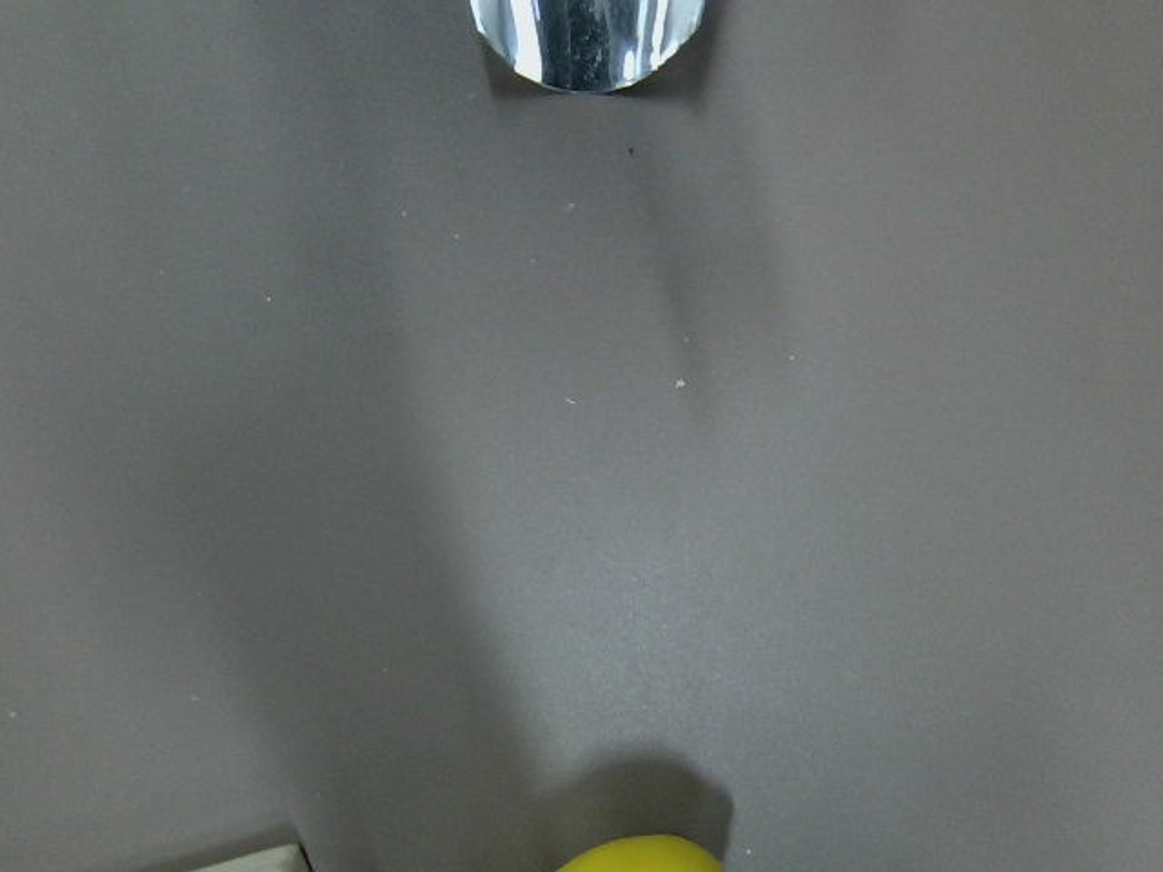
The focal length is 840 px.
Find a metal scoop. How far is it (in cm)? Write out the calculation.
Location: (586, 39)
Endpoints: (491, 47), (680, 47)
Apparent size = 680 - 491 = 189 px
True size ≈ 5.9 cm
Depth = focal length * true size / apparent size = 840 * 5.9 / 189 = 26.2 cm
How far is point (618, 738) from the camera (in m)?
0.313
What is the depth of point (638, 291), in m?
0.290
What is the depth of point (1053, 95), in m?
0.283
